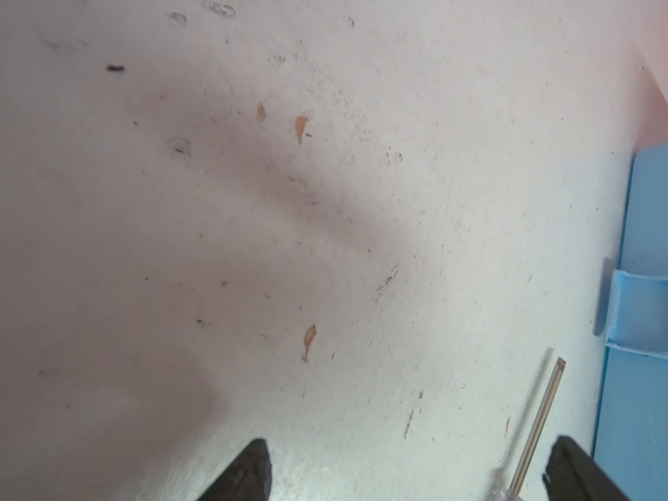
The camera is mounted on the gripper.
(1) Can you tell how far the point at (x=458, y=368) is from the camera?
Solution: Somewhere near 16.2 centimetres.
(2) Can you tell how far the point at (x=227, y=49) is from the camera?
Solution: Somewhere near 11.5 centimetres.
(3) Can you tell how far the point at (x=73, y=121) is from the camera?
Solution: Somewhere near 9.9 centimetres.
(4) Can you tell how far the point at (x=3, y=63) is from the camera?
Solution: Somewhere near 9.4 centimetres.
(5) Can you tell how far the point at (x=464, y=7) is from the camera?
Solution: Somewhere near 16.0 centimetres.
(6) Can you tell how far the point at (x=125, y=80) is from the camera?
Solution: Somewhere near 10.4 centimetres.
